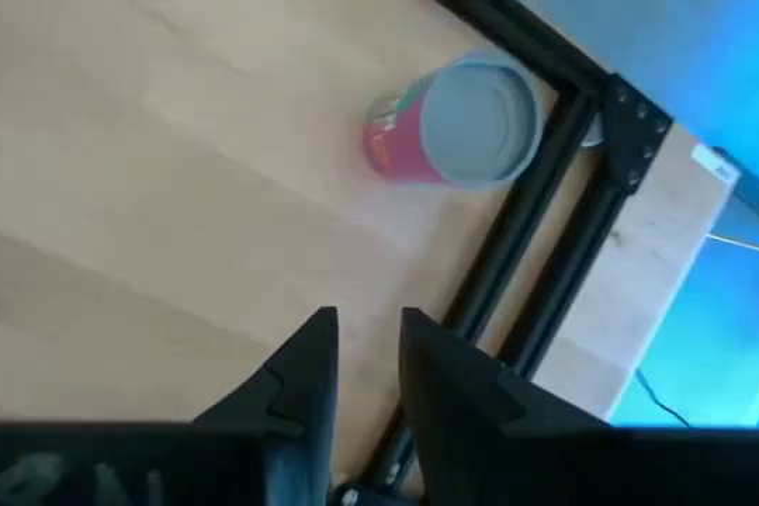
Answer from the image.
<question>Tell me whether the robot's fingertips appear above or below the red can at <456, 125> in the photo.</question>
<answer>below</answer>
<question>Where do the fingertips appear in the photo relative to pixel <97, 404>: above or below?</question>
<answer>above</answer>
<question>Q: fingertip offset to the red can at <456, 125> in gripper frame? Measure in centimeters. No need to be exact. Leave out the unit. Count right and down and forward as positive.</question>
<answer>[+5, -4, +13]</answer>
